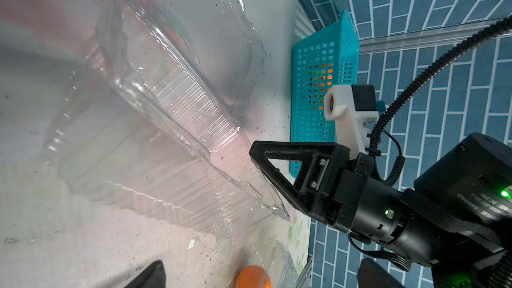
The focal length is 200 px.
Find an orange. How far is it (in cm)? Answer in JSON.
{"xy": [251, 277], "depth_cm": 31.5}
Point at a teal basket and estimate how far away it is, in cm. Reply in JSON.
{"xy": [326, 53], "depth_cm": 37.5}
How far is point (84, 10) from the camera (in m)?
0.136
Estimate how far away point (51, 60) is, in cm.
12.5
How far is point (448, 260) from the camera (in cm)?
15.8
